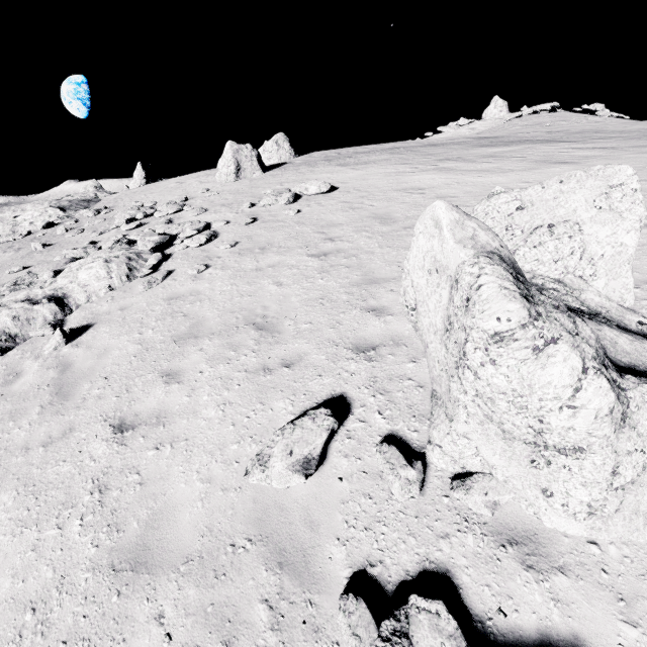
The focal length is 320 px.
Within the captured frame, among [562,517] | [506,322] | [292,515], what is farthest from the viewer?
[292,515]

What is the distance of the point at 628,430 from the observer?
2.82 metres

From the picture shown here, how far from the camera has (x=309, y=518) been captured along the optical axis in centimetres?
373

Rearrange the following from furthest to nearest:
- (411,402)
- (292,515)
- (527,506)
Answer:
(411,402)
(292,515)
(527,506)

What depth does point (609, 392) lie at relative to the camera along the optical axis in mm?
2557

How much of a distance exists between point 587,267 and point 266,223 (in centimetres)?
1011

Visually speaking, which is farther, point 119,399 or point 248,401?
point 119,399

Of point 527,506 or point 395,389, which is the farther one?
point 395,389

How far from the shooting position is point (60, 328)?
7938mm

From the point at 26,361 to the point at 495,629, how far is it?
9.92m

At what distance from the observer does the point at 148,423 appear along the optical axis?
17.5ft

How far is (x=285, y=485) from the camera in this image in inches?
152

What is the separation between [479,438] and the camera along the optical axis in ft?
11.3

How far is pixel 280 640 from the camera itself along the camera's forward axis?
9.75 feet

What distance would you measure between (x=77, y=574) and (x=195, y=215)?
1459 cm

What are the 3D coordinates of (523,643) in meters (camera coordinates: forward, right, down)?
(2.67, 1.65, 2.64)

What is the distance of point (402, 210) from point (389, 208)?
58 cm

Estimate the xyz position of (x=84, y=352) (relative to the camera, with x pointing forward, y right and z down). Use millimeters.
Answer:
(7449, -5505, 663)

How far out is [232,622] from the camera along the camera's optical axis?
314 cm

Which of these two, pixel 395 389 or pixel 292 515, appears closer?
pixel 292 515

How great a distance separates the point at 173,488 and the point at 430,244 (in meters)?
4.55

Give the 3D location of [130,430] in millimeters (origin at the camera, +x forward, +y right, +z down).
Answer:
(5293, -3151, 1745)

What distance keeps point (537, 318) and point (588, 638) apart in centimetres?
261
